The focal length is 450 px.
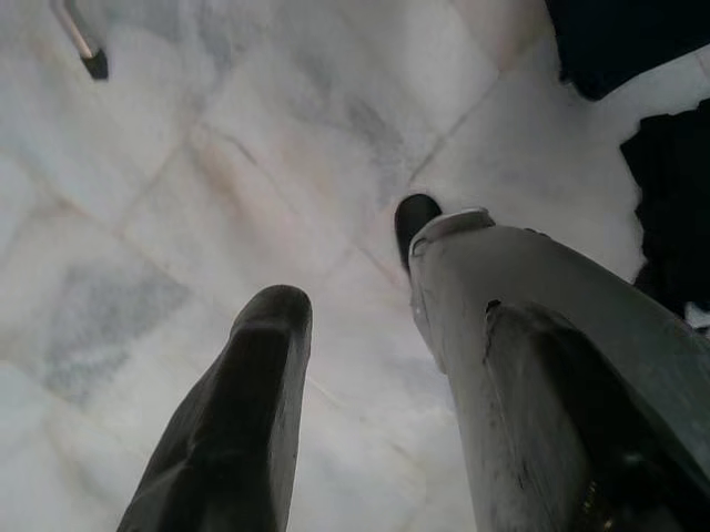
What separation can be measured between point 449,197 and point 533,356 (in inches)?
21.46

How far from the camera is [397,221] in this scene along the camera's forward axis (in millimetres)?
603

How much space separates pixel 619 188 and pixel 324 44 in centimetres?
43.9

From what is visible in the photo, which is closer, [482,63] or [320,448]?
[482,63]

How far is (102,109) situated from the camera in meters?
0.595

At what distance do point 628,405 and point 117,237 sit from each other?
26.49 inches

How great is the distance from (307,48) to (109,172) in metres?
0.317

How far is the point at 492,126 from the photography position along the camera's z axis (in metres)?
0.591

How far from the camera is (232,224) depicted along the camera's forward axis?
0.615 m

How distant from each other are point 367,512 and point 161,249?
492 millimetres

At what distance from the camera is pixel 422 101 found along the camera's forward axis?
58.9cm

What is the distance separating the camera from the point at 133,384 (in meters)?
0.647

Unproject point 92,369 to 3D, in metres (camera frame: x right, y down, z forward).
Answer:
(-0.386, 0.148, 0.646)

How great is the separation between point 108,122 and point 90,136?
3.2cm

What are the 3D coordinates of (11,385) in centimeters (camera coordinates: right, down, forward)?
(-50.6, 17.1, 65.0)

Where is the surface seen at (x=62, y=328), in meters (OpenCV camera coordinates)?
(-0.424, 0.087, 0.638)

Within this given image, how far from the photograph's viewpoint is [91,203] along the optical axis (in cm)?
61.4

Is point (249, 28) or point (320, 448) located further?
point (320, 448)

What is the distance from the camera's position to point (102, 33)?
1.901 feet

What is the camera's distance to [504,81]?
1.914ft
